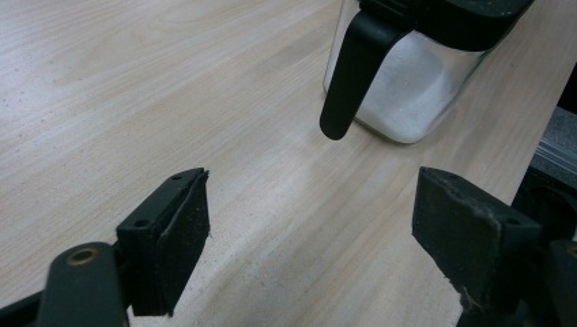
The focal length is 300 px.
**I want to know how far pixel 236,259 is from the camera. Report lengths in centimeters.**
13.2 centimeters

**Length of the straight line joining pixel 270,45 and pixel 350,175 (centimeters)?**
11.9 centimeters

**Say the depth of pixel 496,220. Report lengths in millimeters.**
64 millimeters

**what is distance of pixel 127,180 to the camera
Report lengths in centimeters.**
14.7 centimeters

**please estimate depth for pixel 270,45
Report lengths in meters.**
0.218 meters

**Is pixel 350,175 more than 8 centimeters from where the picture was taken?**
Yes

